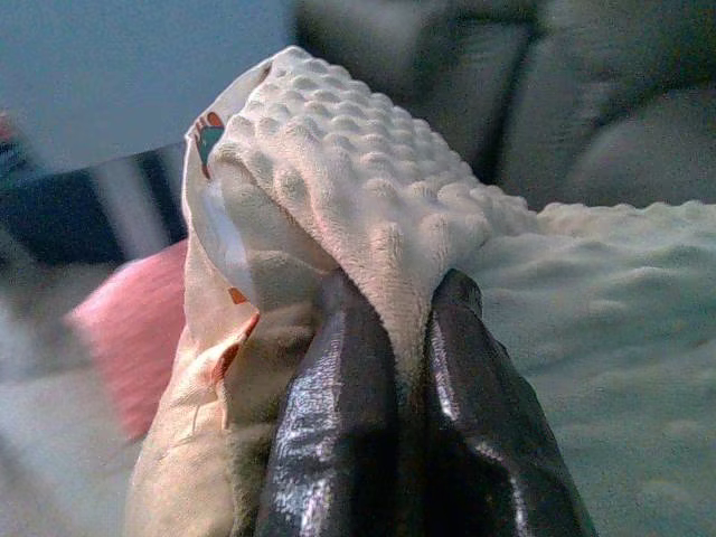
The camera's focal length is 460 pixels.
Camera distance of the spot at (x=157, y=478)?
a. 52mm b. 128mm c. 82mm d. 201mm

c

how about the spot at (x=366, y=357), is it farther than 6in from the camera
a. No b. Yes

a

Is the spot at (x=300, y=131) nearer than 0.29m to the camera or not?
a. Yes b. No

a

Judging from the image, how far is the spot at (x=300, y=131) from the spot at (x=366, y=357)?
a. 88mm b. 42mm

a

